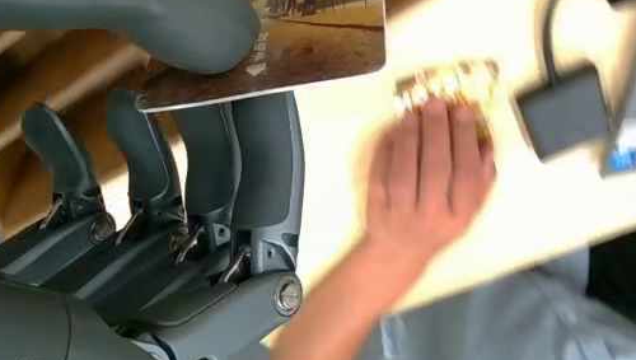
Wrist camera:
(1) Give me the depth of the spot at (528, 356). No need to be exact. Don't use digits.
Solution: Fifty-eight centimetres
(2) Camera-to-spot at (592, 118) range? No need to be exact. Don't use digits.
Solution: Thirty-nine centimetres
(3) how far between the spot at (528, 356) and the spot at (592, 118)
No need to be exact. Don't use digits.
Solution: Thirty centimetres
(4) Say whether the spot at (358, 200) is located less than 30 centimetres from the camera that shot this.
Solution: No
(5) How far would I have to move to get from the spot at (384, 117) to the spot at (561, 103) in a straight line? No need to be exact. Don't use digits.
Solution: Twelve centimetres
